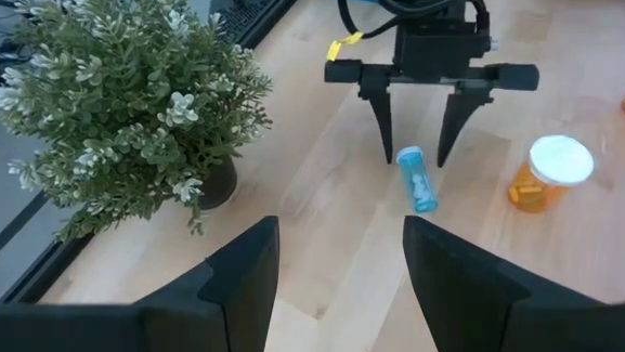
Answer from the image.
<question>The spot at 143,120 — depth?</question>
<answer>8.6 inches</answer>
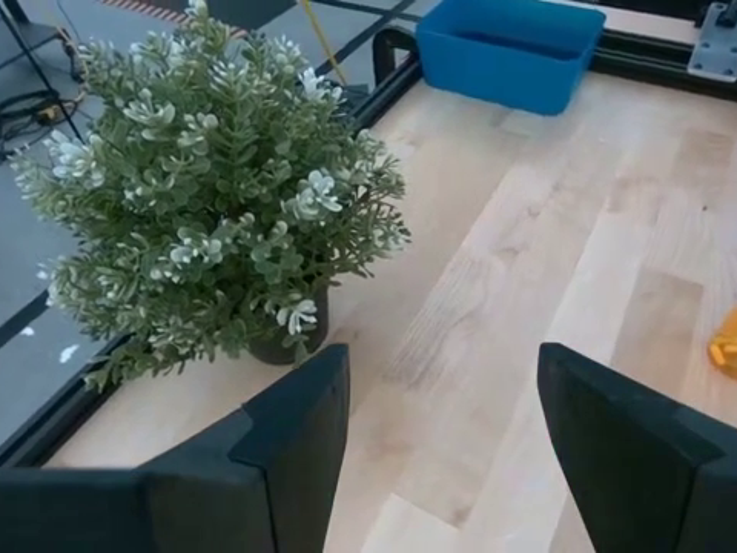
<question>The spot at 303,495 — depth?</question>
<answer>2.9 inches</answer>
